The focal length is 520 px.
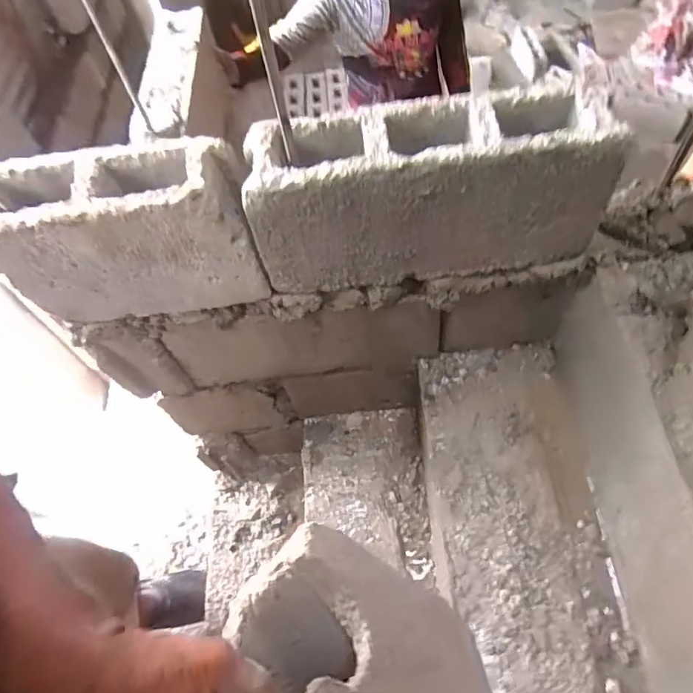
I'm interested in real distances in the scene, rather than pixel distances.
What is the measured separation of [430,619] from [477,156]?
16.10 inches

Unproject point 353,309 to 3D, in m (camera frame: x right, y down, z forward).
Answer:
(0.010, -0.053, 0.706)

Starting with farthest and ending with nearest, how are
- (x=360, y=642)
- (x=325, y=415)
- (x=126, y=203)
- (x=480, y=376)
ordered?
1. (x=325, y=415)
2. (x=480, y=376)
3. (x=126, y=203)
4. (x=360, y=642)

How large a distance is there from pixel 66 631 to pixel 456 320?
0.68 metres

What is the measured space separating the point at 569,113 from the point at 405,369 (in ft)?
1.54

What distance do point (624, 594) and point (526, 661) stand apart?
152 millimetres

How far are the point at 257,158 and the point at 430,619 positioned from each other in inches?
17.63

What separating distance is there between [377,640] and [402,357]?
1.694 feet

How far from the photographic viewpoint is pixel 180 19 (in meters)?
1.05

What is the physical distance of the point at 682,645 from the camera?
2.035ft

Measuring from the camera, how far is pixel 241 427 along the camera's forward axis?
105.8 centimetres

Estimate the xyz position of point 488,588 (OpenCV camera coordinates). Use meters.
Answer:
(0.189, 0.318, 0.695)

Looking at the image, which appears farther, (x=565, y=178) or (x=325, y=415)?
(x=325, y=415)

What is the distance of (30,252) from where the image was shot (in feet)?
1.81

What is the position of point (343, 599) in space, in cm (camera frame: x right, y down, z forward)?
(-0.2, 17.6, 37.4)

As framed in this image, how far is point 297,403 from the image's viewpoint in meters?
0.98

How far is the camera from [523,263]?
2.092 feet

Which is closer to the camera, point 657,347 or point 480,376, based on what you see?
point 657,347

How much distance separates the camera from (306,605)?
392mm

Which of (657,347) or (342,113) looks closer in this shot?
(342,113)

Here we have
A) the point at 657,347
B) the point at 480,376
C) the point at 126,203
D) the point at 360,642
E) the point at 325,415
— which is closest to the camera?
the point at 360,642

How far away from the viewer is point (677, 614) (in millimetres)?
633

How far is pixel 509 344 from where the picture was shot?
33.12 inches
